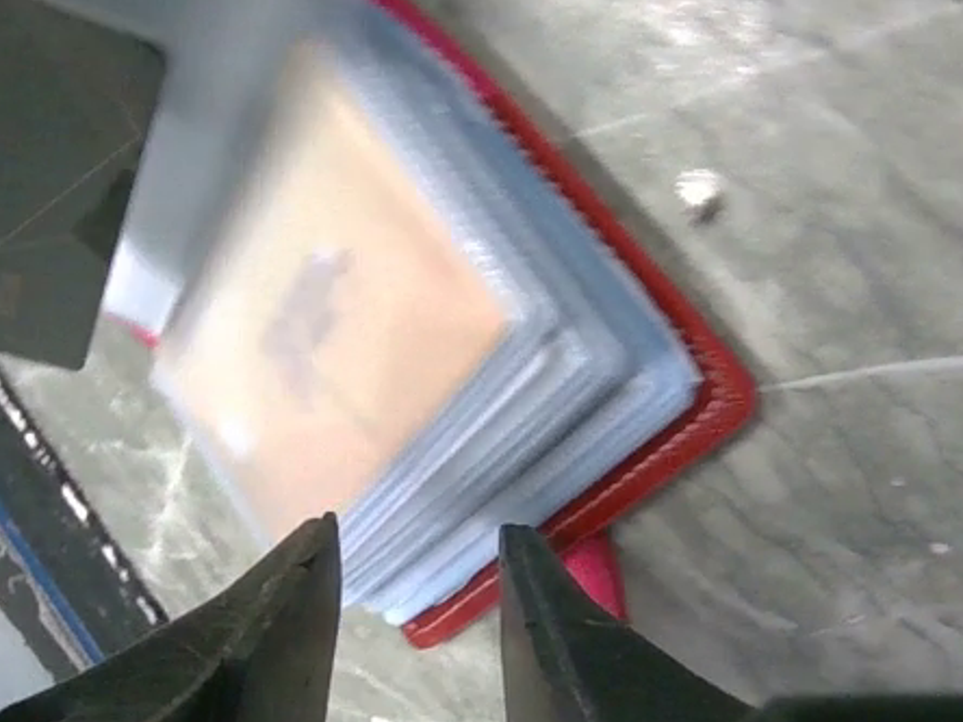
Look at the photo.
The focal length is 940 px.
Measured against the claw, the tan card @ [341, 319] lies left.
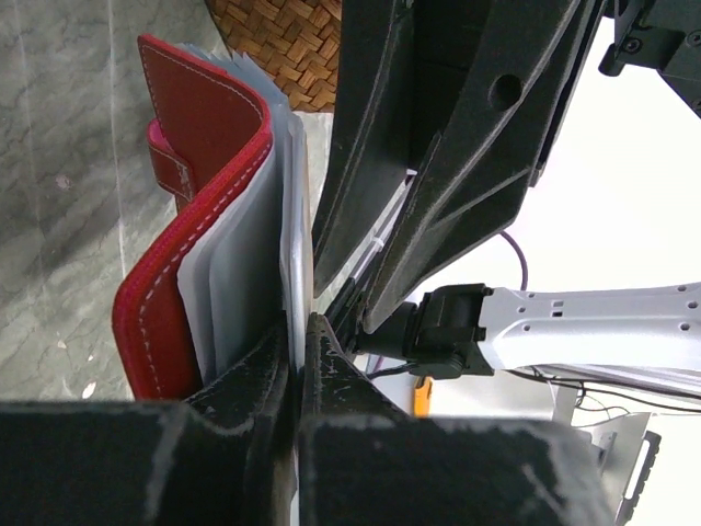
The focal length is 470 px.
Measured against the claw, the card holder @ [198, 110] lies left.
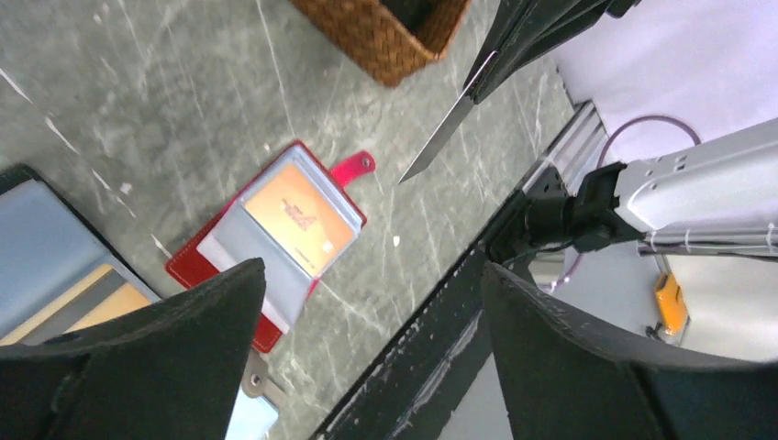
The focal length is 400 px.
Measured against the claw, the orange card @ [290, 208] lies left.
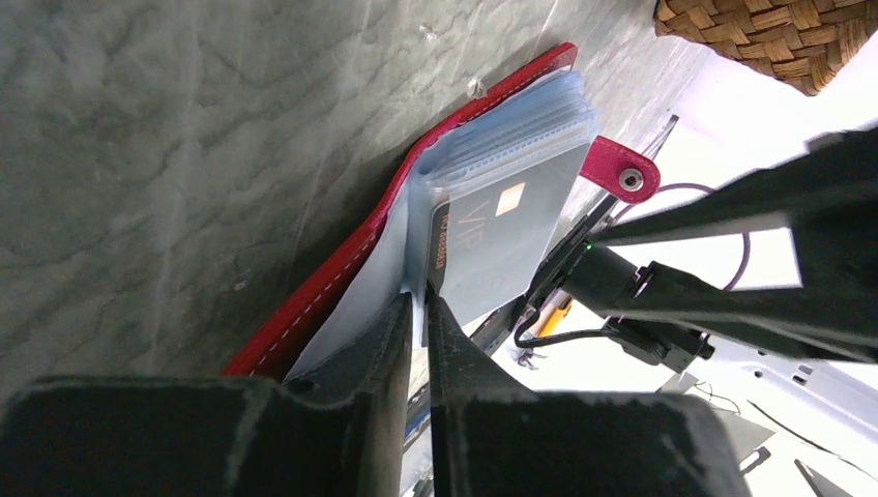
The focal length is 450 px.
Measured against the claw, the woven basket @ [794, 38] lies right.
